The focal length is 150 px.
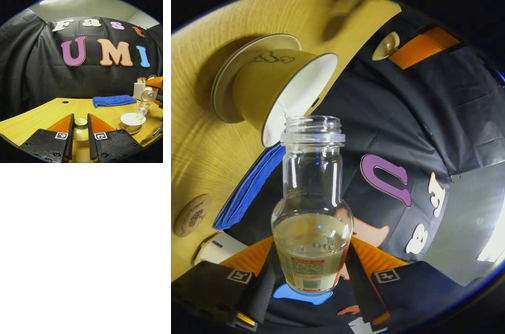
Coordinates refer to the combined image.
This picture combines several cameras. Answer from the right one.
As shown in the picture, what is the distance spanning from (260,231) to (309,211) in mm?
509

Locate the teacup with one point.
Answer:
(291, 92)

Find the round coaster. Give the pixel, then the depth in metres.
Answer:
(192, 216), 0.114 metres

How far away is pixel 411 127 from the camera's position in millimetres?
848

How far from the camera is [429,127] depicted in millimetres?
834

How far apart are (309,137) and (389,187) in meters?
0.720

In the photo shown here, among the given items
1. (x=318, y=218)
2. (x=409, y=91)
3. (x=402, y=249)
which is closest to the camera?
(x=318, y=218)

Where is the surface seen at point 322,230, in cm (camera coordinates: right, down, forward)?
(-0.8, 4.2, 7.9)

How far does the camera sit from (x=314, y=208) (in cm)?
8.3

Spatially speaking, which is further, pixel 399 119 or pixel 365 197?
pixel 399 119

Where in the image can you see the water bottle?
(311, 204)

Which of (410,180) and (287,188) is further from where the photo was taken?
(410,180)

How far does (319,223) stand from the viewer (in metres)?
0.080

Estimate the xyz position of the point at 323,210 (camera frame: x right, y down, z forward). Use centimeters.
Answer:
(-0.8, 2.9, 8.4)

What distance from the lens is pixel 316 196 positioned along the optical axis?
86mm

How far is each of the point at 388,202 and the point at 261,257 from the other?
0.727 metres

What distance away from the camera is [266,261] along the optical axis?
0.240 feet

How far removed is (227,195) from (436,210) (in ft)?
4.323

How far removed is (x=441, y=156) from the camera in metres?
1.046

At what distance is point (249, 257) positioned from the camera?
72 mm
